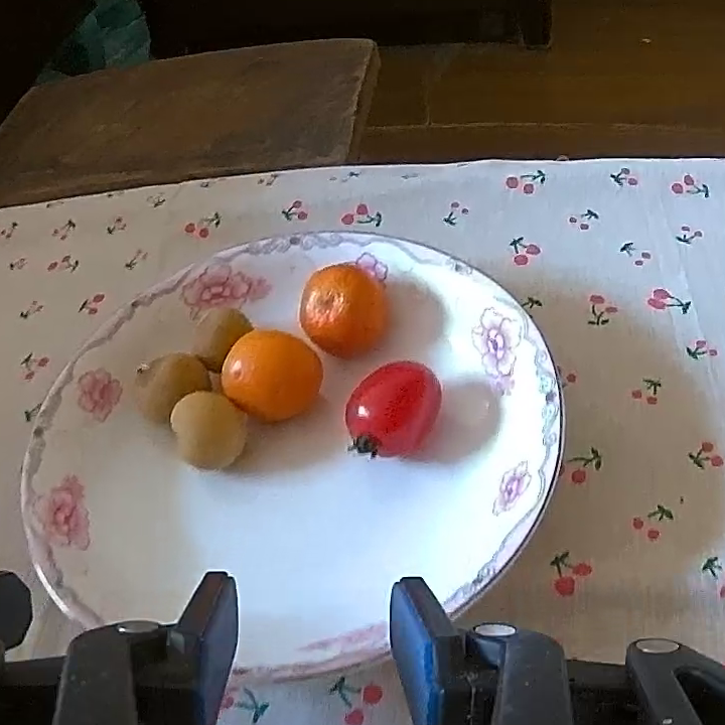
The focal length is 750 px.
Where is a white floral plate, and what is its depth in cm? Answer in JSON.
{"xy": [316, 530], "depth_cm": 25.0}
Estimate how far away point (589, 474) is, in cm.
24.6
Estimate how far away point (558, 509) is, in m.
0.241
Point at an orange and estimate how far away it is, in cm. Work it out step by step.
Pixel: (344, 303)
Opposite edges: (343, 264), (343, 357)
Apparent size = 357 − 264 = 93 px
Actual size ≈ 3.5 cm
Distance from the camera = focal length × actual size / apparent size = 750 × 3.5 / 93 = 28.2 cm
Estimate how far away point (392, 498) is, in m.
0.250
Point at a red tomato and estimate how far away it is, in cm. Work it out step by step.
Pixel: (395, 407)
Opposite edges: (345, 410), (440, 406)
Apparent size = √((440 − 345)² + (410 − 406)²) = 95 px
Actual size ≈ 3.2 cm
Distance from the camera = focal length × actual size / apparent size = 750 × 3.2 / 95 = 25.3 cm
